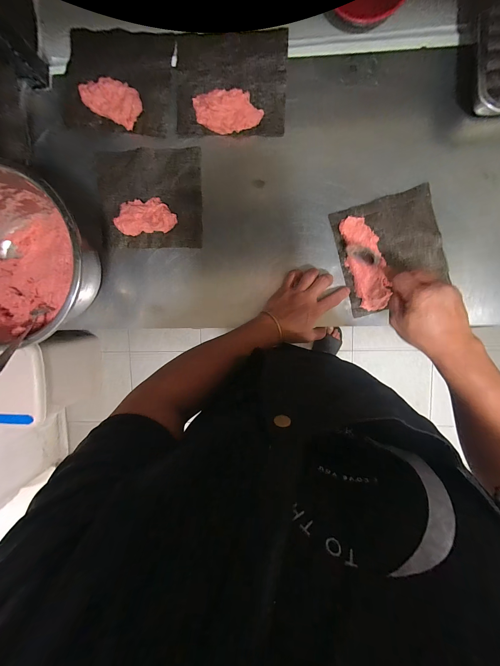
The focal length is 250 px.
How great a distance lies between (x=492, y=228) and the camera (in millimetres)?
445

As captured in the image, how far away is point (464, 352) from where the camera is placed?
12.83 inches

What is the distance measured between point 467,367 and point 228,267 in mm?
397

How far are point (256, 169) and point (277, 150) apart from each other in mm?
52

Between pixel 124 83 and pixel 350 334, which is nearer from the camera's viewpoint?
pixel 124 83

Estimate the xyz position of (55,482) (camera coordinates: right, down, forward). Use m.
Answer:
(-0.171, 0.132, 0.221)

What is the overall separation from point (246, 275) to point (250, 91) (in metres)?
0.323

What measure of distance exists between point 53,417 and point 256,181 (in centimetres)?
133.8

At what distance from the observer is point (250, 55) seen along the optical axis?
0.448m

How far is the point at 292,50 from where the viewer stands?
0.444m

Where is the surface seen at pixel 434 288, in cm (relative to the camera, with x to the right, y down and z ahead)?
(23.6, -5.7, 32.2)

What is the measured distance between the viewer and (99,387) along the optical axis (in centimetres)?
131.7

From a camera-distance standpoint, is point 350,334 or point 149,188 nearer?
point 149,188

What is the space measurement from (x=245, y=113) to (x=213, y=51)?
135 millimetres

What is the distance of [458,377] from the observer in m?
0.322

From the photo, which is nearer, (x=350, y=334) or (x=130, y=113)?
(x=130, y=113)

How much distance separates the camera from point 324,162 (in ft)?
1.521

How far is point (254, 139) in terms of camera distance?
46.7 cm

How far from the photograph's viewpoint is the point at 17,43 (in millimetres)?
419

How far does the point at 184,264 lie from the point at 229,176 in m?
0.184

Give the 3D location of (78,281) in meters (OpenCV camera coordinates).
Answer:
(-0.267, -0.080, 0.392)
